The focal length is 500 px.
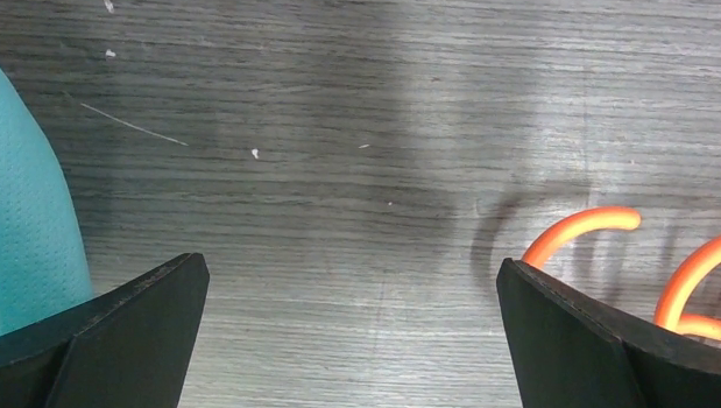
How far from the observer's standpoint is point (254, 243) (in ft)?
0.587

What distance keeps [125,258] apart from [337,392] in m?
0.094

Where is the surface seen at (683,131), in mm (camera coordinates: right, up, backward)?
(109, 25, -170)

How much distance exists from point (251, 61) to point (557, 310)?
118mm

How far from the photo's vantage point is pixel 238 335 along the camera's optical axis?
0.619 ft

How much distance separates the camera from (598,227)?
0.163 metres

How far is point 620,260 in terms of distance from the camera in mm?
182

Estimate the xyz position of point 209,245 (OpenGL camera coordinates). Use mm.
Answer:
(-54, -15, -179)

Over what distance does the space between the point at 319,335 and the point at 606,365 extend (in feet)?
0.398

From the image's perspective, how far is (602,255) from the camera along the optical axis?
18.2 centimetres

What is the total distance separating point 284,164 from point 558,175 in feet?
0.309

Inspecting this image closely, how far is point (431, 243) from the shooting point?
18.0 centimetres

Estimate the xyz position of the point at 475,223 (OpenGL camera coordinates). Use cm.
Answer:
(4.1, -0.7, -17.8)

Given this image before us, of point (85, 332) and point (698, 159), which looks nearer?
point (85, 332)

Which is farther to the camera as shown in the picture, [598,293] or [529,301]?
[598,293]

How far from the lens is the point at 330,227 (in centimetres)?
17.8

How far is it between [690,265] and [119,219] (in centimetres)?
18.6

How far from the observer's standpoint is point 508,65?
164mm

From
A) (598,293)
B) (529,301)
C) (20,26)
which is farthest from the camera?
(598,293)

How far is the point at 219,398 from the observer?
0.196m

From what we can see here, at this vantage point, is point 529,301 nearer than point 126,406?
No

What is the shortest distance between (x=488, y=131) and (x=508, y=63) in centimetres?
2.2

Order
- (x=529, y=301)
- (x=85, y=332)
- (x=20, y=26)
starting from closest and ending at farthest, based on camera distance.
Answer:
(x=85, y=332) < (x=529, y=301) < (x=20, y=26)
